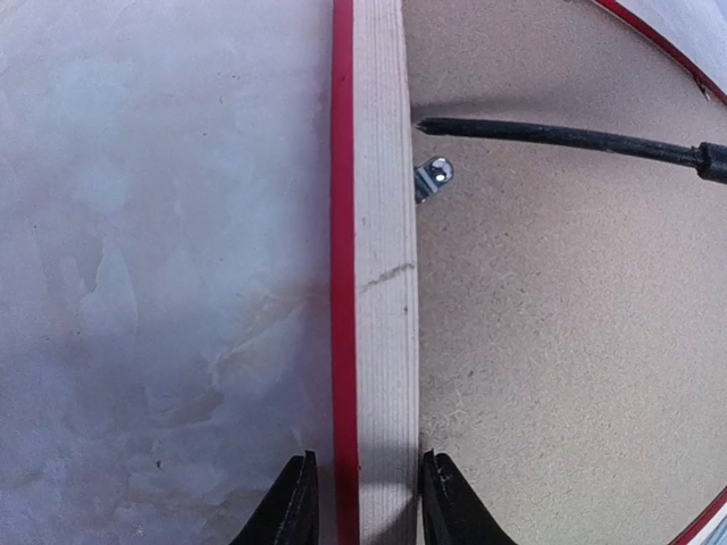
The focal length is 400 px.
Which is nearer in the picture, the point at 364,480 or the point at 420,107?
the point at 364,480

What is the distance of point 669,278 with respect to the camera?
0.140 meters

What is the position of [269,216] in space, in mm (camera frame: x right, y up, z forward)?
(-24, 15, 101)

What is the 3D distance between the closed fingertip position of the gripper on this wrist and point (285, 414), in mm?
26

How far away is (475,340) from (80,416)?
108 millimetres

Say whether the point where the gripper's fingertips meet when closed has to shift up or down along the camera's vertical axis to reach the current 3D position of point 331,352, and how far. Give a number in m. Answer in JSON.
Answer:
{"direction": "up", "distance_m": 0.030}

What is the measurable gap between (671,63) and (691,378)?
0.606 ft

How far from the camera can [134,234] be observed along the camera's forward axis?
3.49 inches

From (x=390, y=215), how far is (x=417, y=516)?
7.1cm

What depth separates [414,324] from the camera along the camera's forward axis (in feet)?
0.284

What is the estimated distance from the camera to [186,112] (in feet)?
0.311

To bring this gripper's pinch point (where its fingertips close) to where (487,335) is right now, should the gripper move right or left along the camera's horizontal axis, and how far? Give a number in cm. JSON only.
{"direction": "right", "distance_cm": 3.4}

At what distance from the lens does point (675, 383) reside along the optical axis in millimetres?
138

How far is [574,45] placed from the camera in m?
0.140

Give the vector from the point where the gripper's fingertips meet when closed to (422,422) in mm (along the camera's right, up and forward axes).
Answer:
(14, 11, 7)

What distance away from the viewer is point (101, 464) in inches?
3.15

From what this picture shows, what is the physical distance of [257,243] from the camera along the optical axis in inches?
3.91

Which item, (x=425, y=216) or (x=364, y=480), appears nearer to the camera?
(x=364, y=480)

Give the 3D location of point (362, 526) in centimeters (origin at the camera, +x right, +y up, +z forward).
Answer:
(0.0, -5.9, 8.1)

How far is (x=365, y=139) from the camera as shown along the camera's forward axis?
0.088m

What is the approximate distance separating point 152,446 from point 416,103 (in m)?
0.120

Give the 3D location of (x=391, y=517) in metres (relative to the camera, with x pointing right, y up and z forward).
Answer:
(0.006, -0.057, 0.082)

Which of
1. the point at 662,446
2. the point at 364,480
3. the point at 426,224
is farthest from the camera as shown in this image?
the point at 662,446

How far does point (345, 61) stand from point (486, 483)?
12.7 centimetres

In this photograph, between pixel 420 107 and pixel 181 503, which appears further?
pixel 420 107

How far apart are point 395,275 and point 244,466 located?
63mm

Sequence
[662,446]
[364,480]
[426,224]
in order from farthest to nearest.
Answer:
1. [662,446]
2. [426,224]
3. [364,480]
